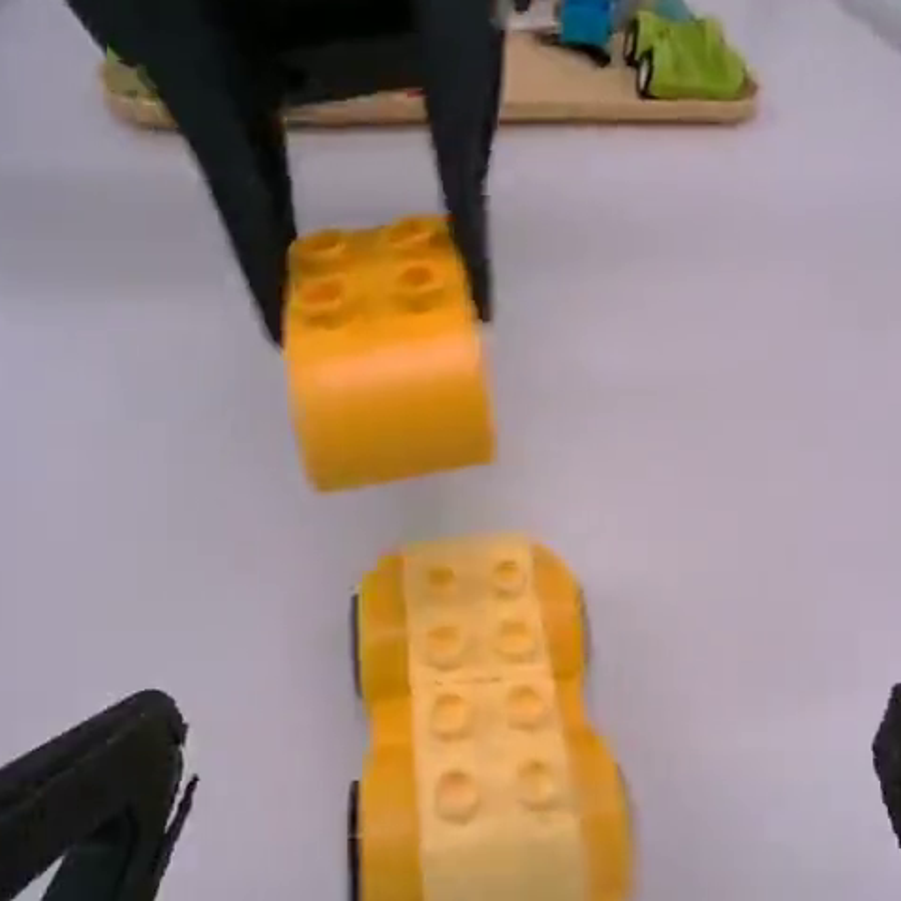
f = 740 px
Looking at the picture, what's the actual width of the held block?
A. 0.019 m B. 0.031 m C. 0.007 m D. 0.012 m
B

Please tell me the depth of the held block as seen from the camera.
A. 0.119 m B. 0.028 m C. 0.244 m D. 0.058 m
A

